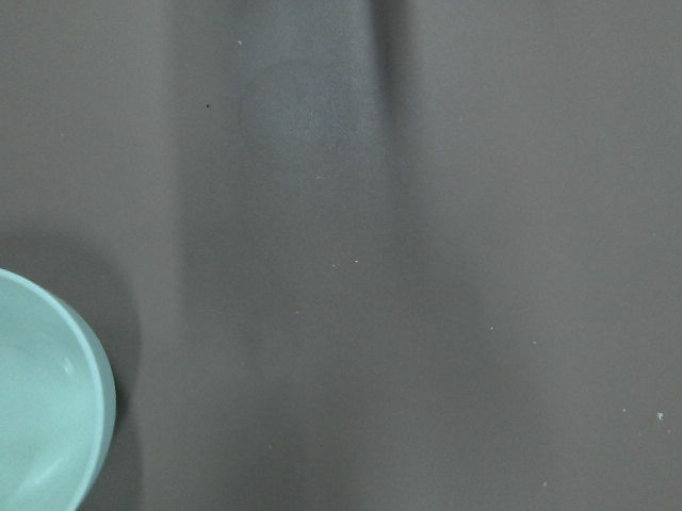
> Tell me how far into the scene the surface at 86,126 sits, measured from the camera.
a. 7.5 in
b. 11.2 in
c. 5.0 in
b
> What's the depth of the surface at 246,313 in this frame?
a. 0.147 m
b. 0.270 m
b
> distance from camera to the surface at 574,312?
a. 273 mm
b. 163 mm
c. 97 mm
a
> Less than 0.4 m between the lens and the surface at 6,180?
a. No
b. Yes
b
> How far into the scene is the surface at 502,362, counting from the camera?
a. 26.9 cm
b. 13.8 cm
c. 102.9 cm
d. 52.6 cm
a
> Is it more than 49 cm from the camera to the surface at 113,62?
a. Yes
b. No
b
